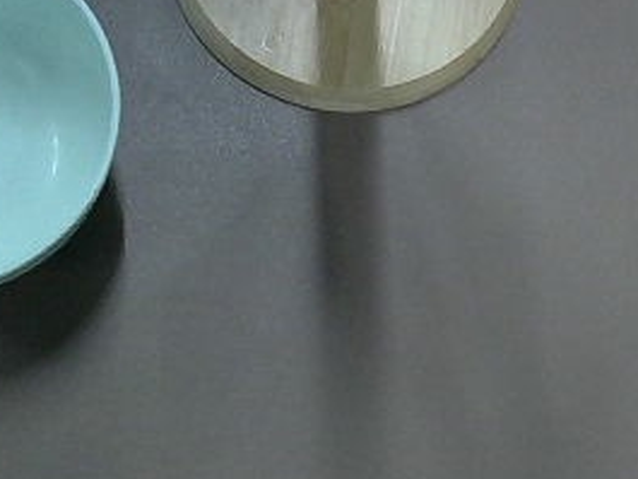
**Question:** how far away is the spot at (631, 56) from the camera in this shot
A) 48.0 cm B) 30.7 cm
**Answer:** A) 48.0 cm

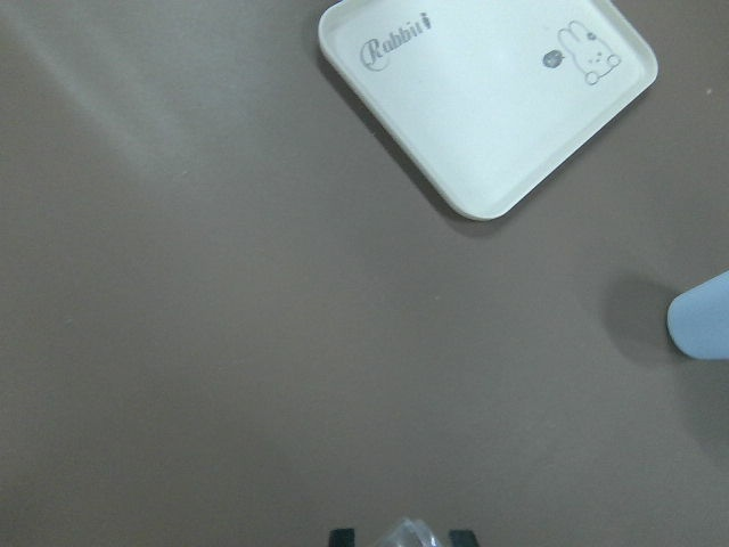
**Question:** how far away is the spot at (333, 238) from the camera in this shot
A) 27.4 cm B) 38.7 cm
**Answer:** B) 38.7 cm

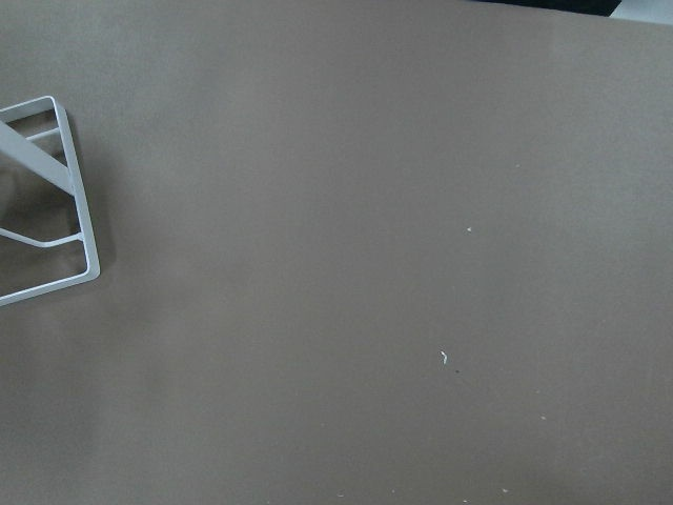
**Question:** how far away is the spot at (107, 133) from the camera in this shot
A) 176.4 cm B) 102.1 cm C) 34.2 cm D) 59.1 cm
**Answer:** C) 34.2 cm

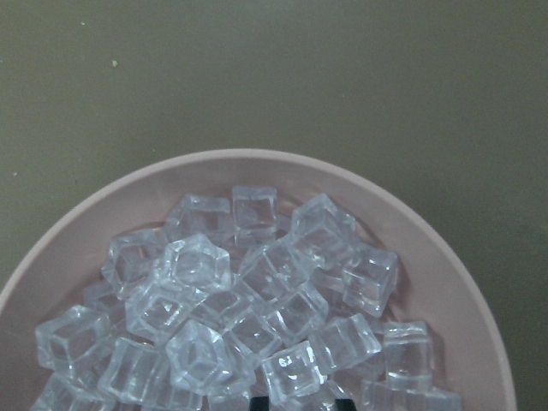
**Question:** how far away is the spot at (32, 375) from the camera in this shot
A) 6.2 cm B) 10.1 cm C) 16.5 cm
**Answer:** C) 16.5 cm

